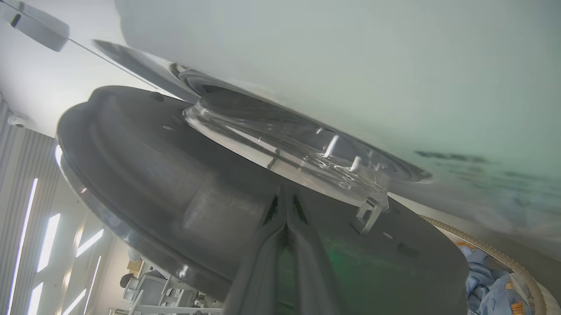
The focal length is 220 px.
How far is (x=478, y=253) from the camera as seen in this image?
0.377 m

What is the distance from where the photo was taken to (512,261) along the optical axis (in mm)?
304
